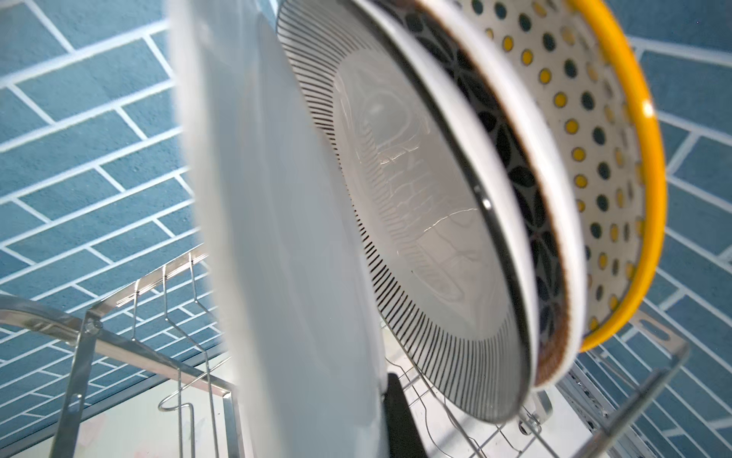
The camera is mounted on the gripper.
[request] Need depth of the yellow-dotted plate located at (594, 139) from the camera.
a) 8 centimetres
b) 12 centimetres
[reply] a)
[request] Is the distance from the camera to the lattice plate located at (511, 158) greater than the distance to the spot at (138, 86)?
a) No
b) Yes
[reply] a)
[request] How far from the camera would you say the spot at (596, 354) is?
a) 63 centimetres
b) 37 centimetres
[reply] b)
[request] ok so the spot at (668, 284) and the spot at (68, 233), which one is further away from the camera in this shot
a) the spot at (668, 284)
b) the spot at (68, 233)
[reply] b)
